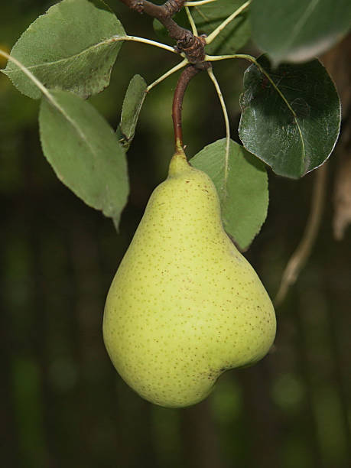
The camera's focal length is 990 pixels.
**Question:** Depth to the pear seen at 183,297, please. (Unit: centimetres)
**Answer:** Roughly 40 cm.

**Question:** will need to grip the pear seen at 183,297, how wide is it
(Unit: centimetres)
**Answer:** It's about 7 cm across.

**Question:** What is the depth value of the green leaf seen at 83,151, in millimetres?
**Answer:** It's 357 mm away.

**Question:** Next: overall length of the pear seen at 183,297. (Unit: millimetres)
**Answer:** 105 mm end to end.

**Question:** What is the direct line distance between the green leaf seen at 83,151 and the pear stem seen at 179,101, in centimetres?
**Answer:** It comes to 8 cm.

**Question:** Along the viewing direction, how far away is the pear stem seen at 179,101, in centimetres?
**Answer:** Close to 42 cm.

